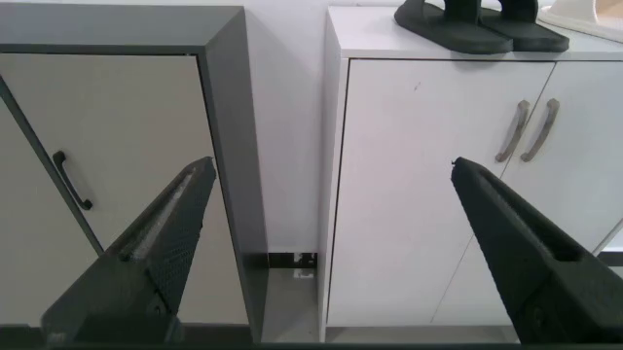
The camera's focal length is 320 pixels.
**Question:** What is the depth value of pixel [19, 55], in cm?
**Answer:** Somewhere near 34.8 centimeters.

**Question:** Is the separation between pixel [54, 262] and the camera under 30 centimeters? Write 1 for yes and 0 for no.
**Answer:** 0

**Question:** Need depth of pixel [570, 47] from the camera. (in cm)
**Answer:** That's 37.3 centimeters.

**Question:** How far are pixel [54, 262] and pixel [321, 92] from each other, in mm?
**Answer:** approx 576 millimeters

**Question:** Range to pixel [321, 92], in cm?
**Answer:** 65.0 centimeters or so.

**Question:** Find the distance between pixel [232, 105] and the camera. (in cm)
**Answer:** The camera is 46.9 centimeters from pixel [232, 105].

